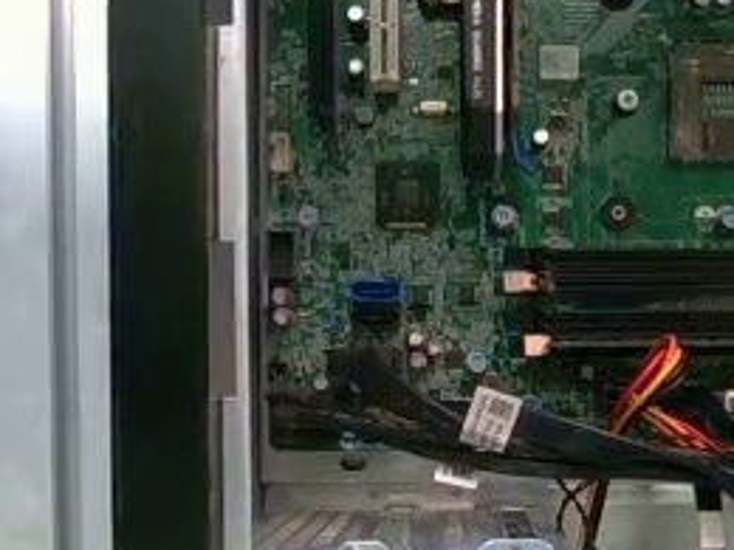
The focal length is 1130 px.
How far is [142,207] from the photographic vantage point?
0.750 ft

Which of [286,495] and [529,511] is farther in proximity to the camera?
[286,495]

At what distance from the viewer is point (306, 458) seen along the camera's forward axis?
38.7 cm

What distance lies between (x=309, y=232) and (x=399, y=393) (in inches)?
3.25

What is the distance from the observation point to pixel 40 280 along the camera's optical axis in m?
0.406

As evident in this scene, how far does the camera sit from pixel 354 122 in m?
0.388

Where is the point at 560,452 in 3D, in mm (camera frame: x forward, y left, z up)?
(305, -54, -49)

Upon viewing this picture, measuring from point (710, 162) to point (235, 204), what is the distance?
0.203 m

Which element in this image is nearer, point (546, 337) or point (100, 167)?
point (546, 337)

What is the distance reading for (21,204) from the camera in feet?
1.342

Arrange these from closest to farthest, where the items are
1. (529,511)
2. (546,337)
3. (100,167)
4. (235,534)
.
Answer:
(235,534) < (529,511) < (546,337) < (100,167)

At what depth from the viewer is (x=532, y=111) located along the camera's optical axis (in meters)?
0.384

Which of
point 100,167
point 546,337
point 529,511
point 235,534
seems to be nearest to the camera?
point 235,534

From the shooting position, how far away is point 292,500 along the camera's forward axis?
1.260ft

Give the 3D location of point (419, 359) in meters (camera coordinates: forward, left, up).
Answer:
(0.378, -0.018, -0.029)

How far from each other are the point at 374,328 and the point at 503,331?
1.72 inches

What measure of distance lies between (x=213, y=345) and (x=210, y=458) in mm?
23

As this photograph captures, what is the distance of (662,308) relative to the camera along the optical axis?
0.368 m

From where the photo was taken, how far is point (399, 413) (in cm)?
32.4

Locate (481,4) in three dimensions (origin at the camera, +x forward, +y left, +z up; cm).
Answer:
(31.8, -3.2, 7.4)

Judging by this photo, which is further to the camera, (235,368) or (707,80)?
(707,80)

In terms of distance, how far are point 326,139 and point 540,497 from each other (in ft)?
0.460

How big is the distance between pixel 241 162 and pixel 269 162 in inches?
5.96
